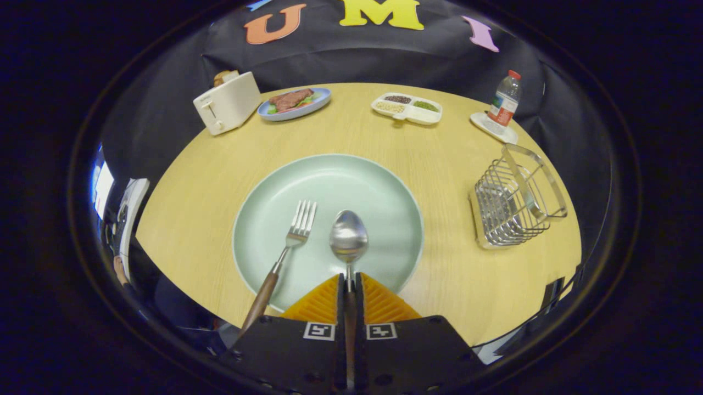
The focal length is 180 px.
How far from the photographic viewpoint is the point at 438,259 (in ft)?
0.549

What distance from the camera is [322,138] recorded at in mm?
304

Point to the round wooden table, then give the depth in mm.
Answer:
(230, 181), 255 mm

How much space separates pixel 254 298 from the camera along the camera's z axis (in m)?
0.147

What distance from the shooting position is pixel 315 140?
0.301 metres

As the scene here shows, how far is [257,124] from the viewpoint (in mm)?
370

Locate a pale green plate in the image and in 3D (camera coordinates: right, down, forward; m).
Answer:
(379, 189), at (0.027, -0.016, 0.208)

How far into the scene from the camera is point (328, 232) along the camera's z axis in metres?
0.187

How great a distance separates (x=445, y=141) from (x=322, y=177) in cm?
23.7

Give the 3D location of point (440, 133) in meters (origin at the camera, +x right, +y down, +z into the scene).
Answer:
(0.169, -0.157, 0.300)

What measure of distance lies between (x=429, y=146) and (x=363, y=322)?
0.978 feet

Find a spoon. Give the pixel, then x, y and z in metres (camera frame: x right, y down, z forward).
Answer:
(348, 237), at (-0.008, 0.040, 0.170)

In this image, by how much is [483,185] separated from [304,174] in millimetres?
228

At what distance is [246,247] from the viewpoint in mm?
166

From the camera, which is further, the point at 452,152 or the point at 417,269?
the point at 452,152

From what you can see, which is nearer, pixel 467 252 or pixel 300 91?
pixel 467 252

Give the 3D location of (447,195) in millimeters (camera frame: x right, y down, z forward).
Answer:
(121, -9, 214)

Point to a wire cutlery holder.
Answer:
[515, 198]

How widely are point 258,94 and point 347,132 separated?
0.419 metres

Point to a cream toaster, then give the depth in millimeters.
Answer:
[227,102], 274 millimeters

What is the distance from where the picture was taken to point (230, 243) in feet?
0.615

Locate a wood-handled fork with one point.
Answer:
(283, 254)
